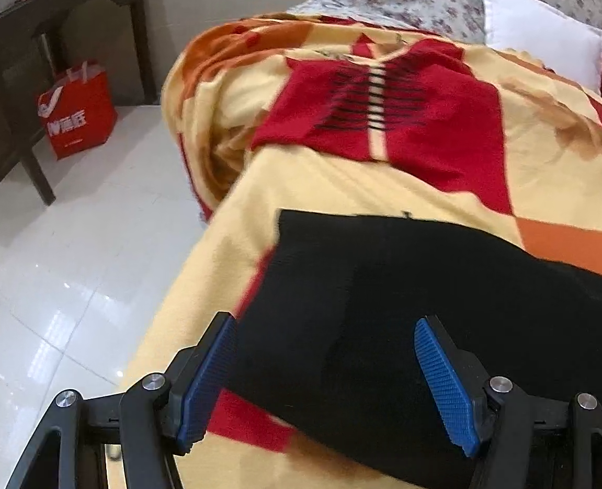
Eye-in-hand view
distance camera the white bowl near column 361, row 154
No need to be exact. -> I can't find the white bowl in this picture.
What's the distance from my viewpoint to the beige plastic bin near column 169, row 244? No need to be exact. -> I can't find the beige plastic bin in this picture.
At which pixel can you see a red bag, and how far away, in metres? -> column 78, row 110, 1.08 meters
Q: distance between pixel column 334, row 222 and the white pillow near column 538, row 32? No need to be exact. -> 0.80 meters
